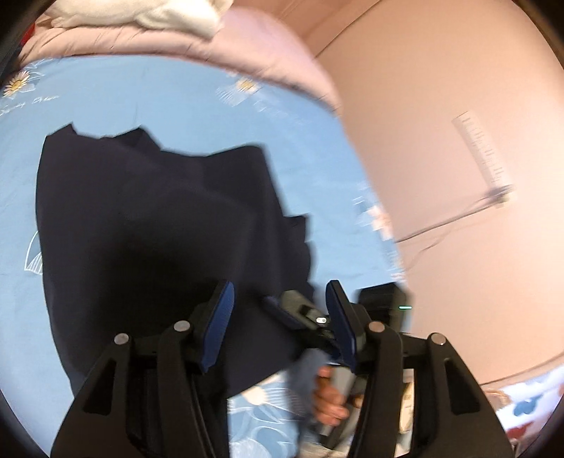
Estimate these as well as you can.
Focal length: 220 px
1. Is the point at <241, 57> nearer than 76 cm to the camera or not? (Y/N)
Y.
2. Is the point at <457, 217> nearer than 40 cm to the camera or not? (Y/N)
N.
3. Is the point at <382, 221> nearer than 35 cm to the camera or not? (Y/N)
N.
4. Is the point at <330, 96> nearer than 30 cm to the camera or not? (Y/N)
N.
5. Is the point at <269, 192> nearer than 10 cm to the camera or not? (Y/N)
N.
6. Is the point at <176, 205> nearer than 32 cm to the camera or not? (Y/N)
Y.
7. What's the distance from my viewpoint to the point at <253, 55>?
Around 43.9 cm.
